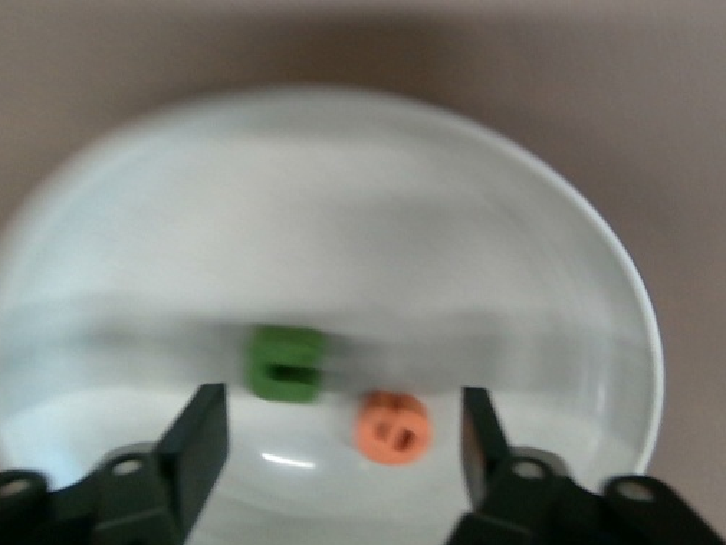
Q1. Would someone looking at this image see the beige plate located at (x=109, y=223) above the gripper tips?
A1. Yes.

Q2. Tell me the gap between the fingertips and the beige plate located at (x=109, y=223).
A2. My estimate: 3.4 in.

